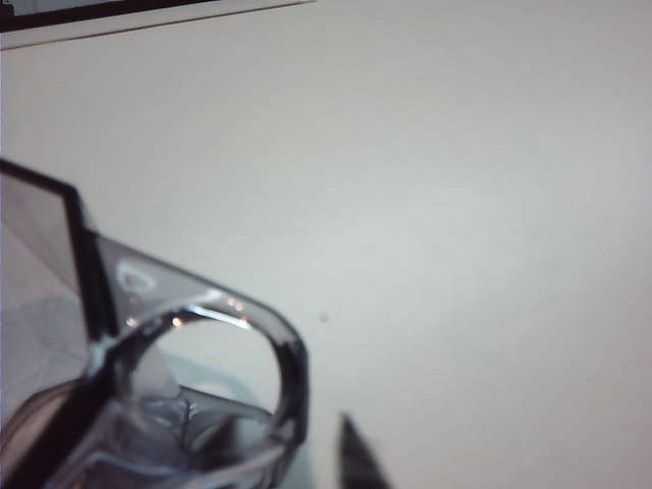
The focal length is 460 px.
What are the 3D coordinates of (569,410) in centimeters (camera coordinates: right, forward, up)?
(8.5, 16.8, -5.9)

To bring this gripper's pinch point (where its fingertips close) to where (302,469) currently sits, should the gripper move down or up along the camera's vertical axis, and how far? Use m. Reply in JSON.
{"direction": "down", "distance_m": 0.034}

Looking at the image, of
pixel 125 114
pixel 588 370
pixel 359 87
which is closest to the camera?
pixel 588 370

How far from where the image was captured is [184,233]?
0.635 ft

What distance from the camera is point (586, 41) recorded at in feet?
0.981

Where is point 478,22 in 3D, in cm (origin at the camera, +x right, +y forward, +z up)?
(9.2, 29.9, 14.3)

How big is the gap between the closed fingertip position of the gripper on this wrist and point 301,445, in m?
0.065

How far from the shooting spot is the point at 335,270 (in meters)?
0.191

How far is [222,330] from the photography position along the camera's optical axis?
17.2 centimetres

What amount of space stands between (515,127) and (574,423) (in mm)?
151

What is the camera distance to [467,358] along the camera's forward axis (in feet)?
0.574

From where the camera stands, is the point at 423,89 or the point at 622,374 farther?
the point at 423,89

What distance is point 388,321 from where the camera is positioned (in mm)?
180

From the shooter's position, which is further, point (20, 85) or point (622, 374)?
point (20, 85)

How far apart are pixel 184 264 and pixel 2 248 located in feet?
0.224

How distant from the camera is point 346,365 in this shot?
0.556 ft

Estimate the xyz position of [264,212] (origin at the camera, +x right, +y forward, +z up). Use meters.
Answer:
(-0.031, 0.203, 0.015)

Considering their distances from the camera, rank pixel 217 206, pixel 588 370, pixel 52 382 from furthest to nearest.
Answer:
pixel 217 206, pixel 588 370, pixel 52 382

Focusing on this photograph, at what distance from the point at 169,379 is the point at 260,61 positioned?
18.0 cm

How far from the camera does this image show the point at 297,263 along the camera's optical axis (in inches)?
7.51

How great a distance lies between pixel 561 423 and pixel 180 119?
0.690ft

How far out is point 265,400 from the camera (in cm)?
16.0

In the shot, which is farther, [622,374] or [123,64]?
[123,64]

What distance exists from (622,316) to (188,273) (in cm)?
17.7

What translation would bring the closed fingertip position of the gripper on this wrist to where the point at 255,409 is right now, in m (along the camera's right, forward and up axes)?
(-0.018, 0.063, -0.018)

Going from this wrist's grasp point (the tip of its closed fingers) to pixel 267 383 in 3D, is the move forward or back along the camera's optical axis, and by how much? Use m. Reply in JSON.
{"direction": "forward", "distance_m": 0.068}

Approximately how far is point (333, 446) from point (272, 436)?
0.81 inches
